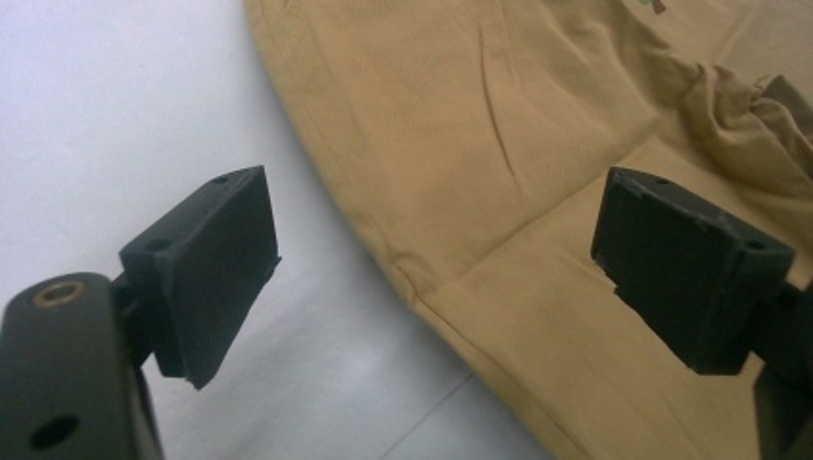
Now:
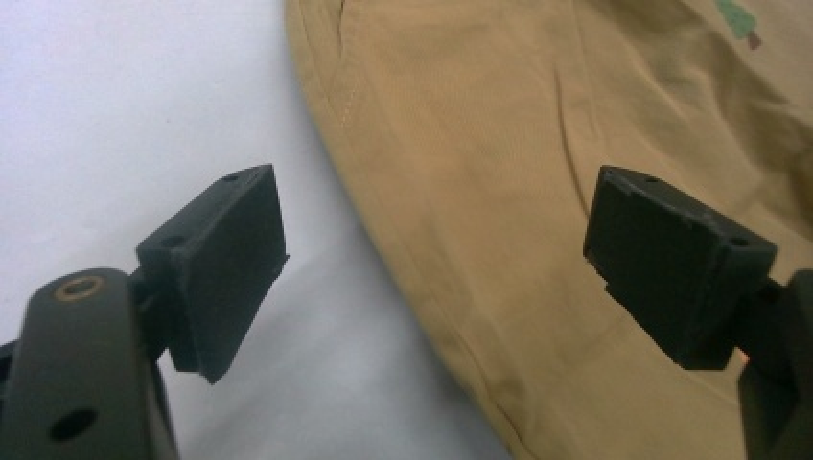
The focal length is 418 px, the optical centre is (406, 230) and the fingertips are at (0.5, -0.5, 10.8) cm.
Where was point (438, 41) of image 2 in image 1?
[377, 3]
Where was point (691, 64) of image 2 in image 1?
[592, 18]
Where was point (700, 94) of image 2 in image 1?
[600, 43]
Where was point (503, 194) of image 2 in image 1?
[428, 125]
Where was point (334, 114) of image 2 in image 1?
[291, 78]
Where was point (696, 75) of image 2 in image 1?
[597, 27]
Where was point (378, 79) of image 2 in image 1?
[324, 34]
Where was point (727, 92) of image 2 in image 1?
[623, 42]
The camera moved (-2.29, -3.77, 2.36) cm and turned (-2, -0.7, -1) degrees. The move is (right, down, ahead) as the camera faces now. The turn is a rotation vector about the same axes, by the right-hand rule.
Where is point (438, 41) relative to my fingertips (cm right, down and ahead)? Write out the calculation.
In image 1: (377, 3)
Lens distortion: small
Without the rotation = (377, 3) rotated by (2, 0.7, 1) degrees = (386, -17)
Parallax in y = -17 − 41 = -58 px
Pixels from centre = -17 − 230 = -247 px
Depth = (focal length × move down − pixels from centre × move ahead) ÷ parallax = (418 × (-3.77) − (-247) × 2.36) ÷ (-58) = (-1575.86 − (-582.92)) ÷ (-58) = -992.94 ÷ (-58) = 17.1 cm
Right of the camera = (x − centre x) × depth ÷ focal length = (438 − 406) × 17.1 ÷ 418 = 1.3 cm
Down from the camera = (y − centre y) × depth ÷ focal length = (41 − 230) × 17.1 ÷ 418 = -7.7 cm
From the fingertips = (right, down, depth) − fingertips = (1.3, -7.7, 17.1) − (0.5, -0.5, 10.8) = (0.8, -7.2, 6.3) cm
Is that point where the fingertips would close? no
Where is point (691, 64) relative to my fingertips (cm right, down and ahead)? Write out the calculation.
In image 1: (592, 18)
Lens distortion: small
Without the rotation = (592, 18) rotated by (2, 0.7, 1) degrees = (606, 1)
Parallax in x = 606 − 691 = -85 px
Pixels from centre = 606 − 406 = 200 px
Depth = (focal length × move right − pixels from centre × move ahead) ÷ parallax = (418 × (-2.29) − 200 × 2.36) ÷ (-85) = (-957.22 − 472) ÷ (-85) = -1429.22 ÷ (-85) = 16.8 cm
Right of the camera ≈ 11.6 cm
Down from the camera ≈ -6.8 cm
From the fingertips = (right, down, depth) − fingertips = (11.6, -6.8, 16.8) − (0.5, -0.5, 10.8) = (11.1, -6.3, 6.0) cm
Is that point where the fingertips would close? no
